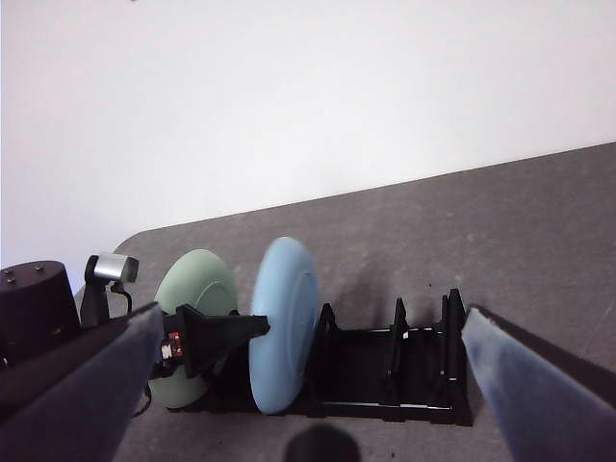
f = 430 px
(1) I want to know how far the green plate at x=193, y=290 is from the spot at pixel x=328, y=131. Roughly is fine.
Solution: 45 cm
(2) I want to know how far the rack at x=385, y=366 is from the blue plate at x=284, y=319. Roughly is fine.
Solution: 12 cm
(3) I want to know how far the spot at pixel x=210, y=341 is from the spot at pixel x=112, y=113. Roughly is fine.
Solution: 72 cm
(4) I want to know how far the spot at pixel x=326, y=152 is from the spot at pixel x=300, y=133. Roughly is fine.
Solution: 6 cm
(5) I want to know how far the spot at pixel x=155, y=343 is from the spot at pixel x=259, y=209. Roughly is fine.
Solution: 88 cm
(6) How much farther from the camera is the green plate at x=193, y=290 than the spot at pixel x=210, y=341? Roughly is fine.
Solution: 13 cm
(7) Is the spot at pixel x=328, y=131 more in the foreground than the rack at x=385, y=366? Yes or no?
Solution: no
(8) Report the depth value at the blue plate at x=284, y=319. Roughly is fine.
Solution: 44 cm
